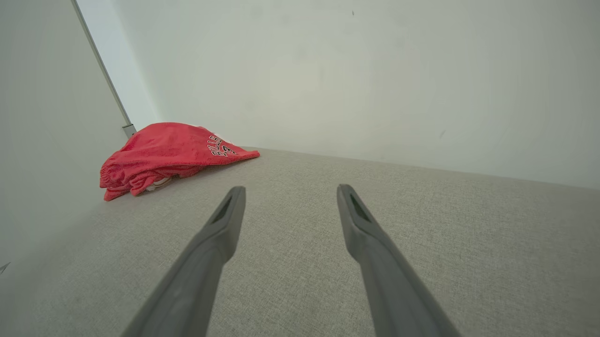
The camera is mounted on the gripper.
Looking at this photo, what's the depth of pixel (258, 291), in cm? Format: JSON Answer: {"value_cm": 19.8}
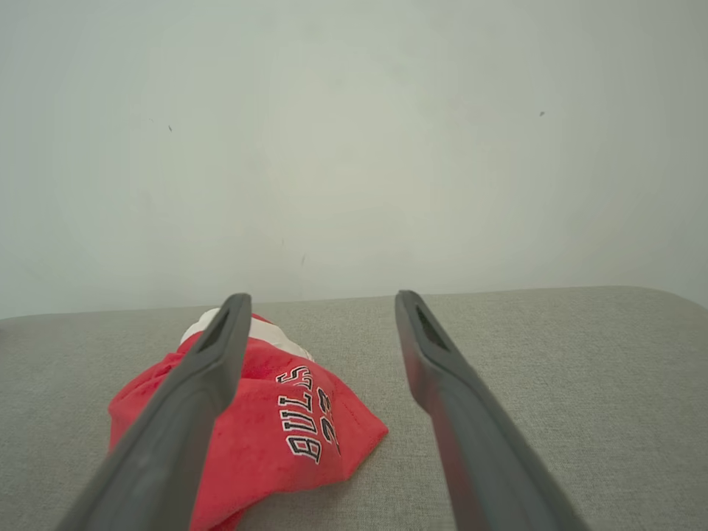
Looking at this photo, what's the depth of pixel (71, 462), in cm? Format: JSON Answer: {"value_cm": 24.1}
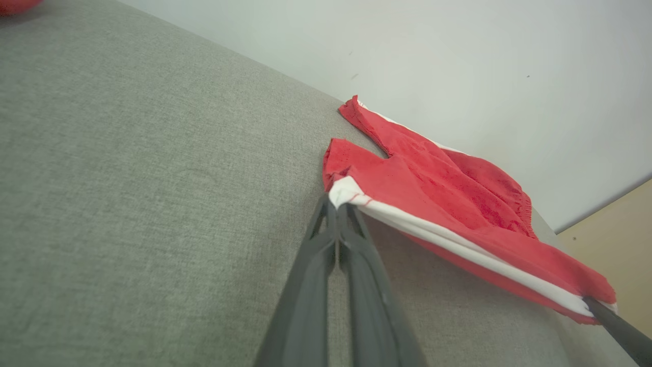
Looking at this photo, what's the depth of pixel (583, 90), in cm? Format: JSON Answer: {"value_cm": 61.3}
